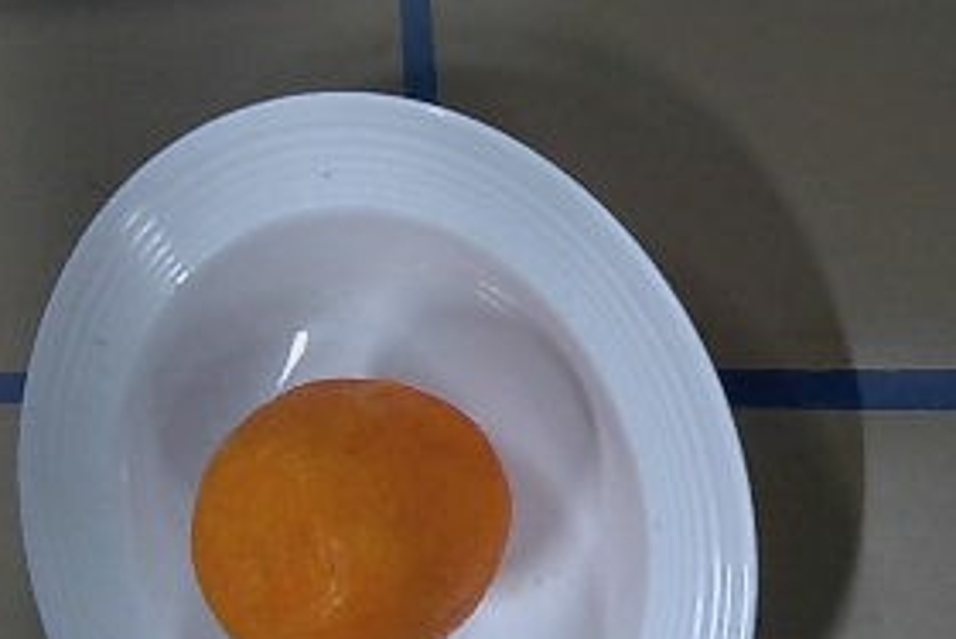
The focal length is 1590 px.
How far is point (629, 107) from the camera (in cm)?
40.3
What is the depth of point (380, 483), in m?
0.368
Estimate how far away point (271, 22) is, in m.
0.442
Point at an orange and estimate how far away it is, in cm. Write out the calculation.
Position in the image: (356, 500)
Endpoints: (192, 529), (507, 529)
Apparent size = 507 - 192 = 315 px
Actual size ≈ 7.5 cm
Distance from the camera = focal length * actual size / apparent size = 1590 * 7.5 / 315 = 37.9 cm
